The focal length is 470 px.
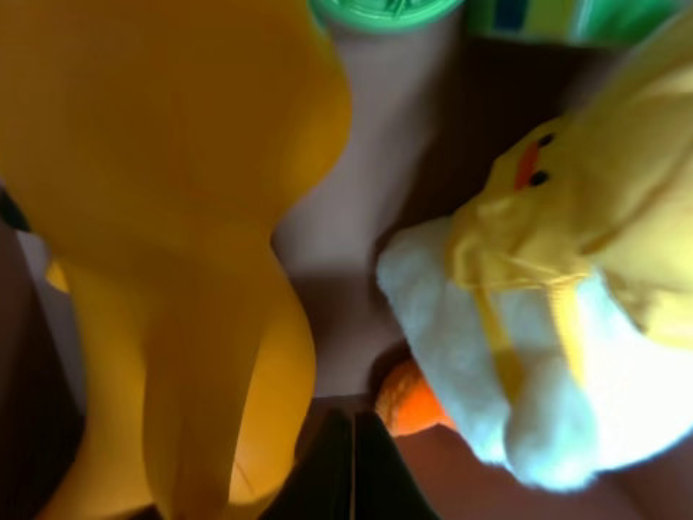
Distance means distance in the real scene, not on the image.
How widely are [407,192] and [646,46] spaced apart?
84 mm

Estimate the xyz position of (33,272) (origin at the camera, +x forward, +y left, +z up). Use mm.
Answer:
(139, 92, -4)

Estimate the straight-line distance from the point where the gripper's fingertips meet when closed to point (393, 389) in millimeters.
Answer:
65

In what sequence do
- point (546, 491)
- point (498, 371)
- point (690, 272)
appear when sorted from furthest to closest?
point (546, 491), point (498, 371), point (690, 272)

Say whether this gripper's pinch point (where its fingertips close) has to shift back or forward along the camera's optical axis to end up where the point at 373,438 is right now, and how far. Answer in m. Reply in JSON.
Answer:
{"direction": "back", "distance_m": 0.018}

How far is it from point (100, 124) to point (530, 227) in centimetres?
7.3

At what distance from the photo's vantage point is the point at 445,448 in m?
0.16

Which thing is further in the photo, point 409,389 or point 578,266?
point 409,389

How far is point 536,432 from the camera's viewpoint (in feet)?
0.30

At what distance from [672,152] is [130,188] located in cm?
7.7

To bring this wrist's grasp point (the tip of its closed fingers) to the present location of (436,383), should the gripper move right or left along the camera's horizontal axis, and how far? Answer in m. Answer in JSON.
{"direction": "right", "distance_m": 0.023}

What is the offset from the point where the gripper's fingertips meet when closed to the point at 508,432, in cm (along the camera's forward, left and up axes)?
(0.1, -3.3, -0.2)

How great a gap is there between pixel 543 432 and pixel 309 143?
0.07m

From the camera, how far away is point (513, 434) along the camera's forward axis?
94mm

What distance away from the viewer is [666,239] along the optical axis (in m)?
0.06

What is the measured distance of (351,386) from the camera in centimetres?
17.7

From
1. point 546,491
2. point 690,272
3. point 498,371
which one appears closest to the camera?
point 690,272

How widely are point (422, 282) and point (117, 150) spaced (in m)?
0.08

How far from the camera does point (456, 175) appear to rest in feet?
0.47

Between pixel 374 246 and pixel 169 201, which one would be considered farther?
pixel 374 246

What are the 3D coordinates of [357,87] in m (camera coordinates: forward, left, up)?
(0.131, -0.003, 0.048)

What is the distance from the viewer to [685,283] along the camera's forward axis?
0.205 ft

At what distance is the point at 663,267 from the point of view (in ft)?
0.20

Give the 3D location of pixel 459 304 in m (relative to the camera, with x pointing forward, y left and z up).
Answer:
(0.110, -0.027, -0.010)

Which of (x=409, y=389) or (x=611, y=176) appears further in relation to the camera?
(x=409, y=389)

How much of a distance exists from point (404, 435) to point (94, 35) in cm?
14.5

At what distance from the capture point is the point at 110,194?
0.07 m
